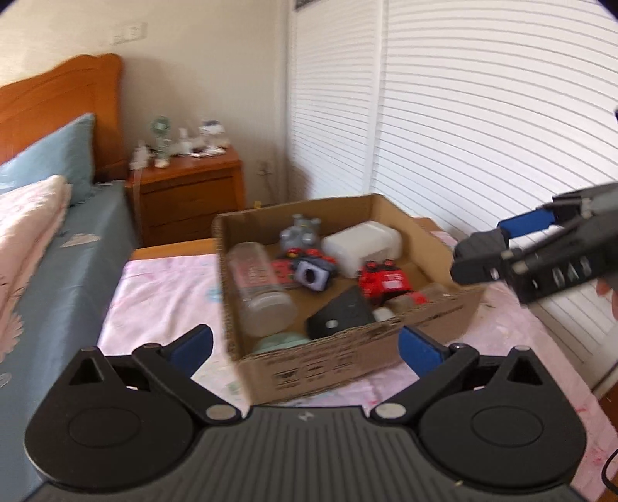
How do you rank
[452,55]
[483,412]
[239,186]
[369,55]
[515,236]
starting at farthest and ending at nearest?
[239,186] > [369,55] > [452,55] > [515,236] > [483,412]

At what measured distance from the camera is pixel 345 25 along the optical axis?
73.3 cm

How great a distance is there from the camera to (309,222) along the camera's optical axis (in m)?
0.405

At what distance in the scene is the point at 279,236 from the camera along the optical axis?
0.424 m

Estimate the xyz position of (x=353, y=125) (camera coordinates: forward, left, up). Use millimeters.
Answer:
(886, -159, 450)

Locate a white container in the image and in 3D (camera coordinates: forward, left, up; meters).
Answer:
(361, 243), at (0.345, -0.067, 0.019)

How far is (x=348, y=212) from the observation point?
44.4 cm

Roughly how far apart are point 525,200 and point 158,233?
1224mm

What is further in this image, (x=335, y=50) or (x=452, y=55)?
(x=335, y=50)

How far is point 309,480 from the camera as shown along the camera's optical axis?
0.131 feet

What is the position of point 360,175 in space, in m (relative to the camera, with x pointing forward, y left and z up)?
(0.931, -0.184, 0.283)

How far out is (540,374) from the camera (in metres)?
0.061

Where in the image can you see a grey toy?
[301, 235]

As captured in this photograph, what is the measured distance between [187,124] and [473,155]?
1.269m

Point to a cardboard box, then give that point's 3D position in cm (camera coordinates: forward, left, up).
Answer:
(347,349), at (21.8, -3.3, -7.1)

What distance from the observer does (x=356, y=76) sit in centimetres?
78.1

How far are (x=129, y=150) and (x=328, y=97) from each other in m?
0.958

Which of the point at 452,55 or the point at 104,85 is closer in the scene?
the point at 452,55

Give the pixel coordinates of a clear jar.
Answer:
(258,285)

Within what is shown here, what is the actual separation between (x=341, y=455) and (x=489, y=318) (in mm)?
351

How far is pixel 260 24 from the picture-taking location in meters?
1.075
